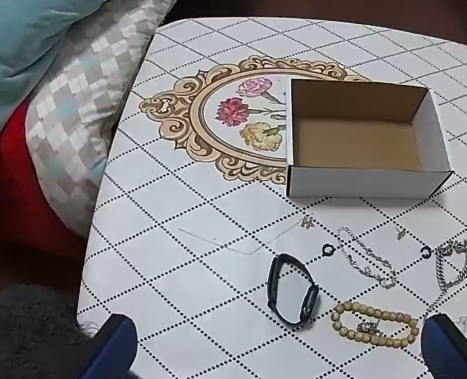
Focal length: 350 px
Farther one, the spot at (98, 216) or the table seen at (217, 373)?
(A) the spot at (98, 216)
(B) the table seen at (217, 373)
(A)
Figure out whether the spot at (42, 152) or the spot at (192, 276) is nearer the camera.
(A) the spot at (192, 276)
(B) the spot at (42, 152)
(A)
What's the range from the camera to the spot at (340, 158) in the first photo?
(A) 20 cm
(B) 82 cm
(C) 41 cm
(C)
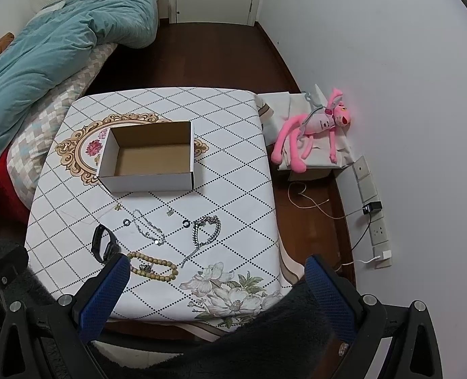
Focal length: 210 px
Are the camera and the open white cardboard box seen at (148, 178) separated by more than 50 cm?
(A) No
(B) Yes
(A)
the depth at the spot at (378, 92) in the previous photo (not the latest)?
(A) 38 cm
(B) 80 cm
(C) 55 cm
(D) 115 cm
(A)
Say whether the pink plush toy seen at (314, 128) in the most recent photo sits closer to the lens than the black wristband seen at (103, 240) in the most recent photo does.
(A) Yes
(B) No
(B)
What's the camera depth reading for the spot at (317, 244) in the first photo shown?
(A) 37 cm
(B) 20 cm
(A)
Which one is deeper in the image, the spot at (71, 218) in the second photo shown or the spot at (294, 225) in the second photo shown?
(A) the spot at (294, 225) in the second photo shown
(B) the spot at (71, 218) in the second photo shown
(A)
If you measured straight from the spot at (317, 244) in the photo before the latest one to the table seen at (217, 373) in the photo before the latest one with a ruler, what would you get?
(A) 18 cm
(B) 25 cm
(A)
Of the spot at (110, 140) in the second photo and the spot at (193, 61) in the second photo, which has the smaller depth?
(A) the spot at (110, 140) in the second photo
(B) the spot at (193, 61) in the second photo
(A)
